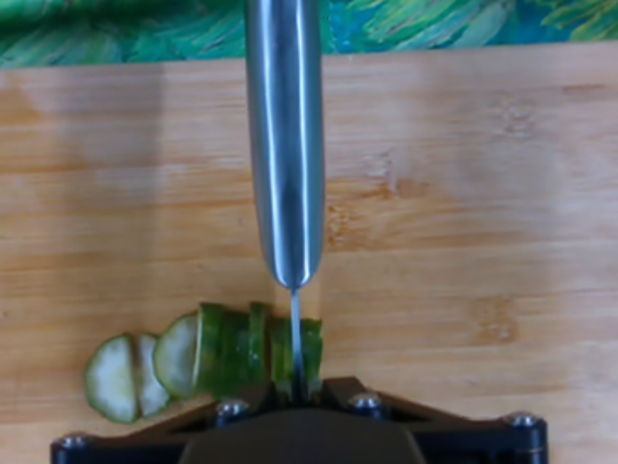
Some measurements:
What is the real-world size of the cucumber @ <109, 370> at its longest? Use m. Answer in JSON. -> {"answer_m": 0.031}
Tell me if the cucumber @ <109, 370> is wider than 0.009 meters. Answer in JSON. -> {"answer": true}
